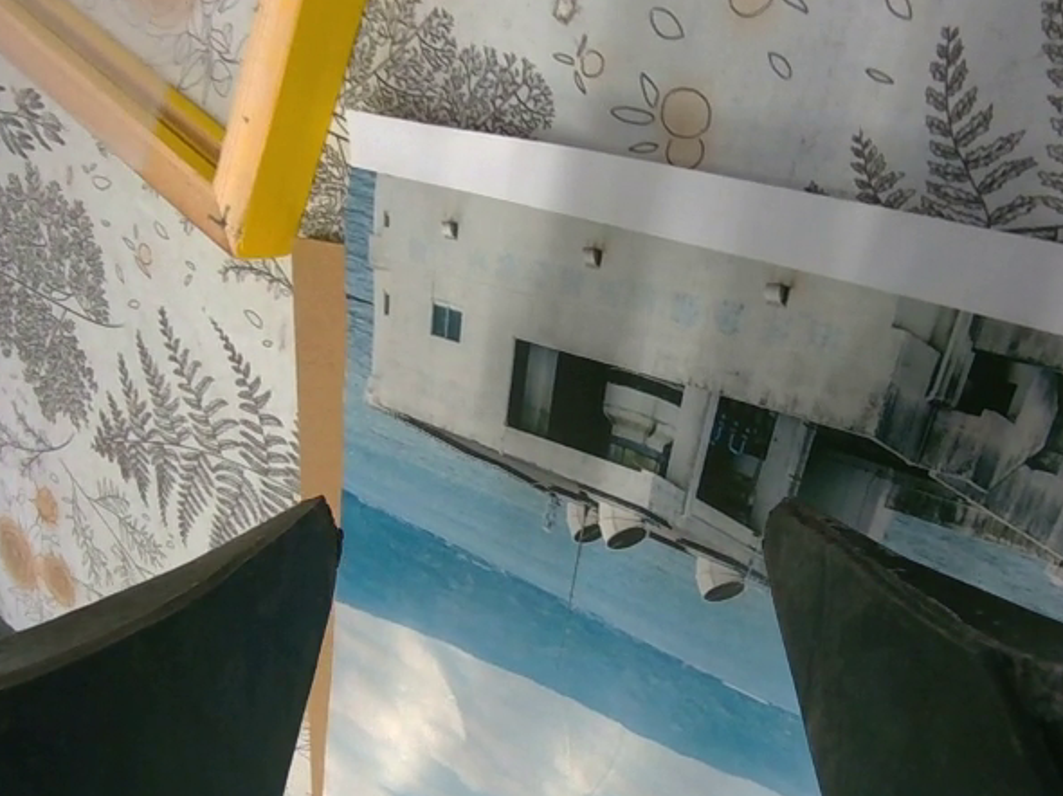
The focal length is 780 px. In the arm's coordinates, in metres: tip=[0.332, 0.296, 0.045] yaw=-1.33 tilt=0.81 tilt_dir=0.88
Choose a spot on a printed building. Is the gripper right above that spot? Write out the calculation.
Printed building: pixel (690, 384)
Spot straight below the gripper: (634, 468)
Error right in the image ≈ 0.013 m
Error up in the image ≈ 0.021 m
Image right, in the arm's axes = (cos(yaw), sin(yaw)) = (cos(-1.33), sin(-1.33)) = (0.238, -0.971)
Image up, in the arm's axes = (-sin(yaw), cos(yaw)) = (0.971, 0.238)
Move = error right × image right + error up × image up = 0.013 × (0.238, -0.971) + 0.021 × (0.971, 0.238) = (0.023, -0.008) m
Goal = tip + move = (0.332, 0.296) + (0.023, -0.008) = (0.355, 0.288) m
Distance to move = √(0.023² + (-0.008)²) = 0.024 m
Lined up (within 0.02 m)? 0.024 ≥ 0.02, so no
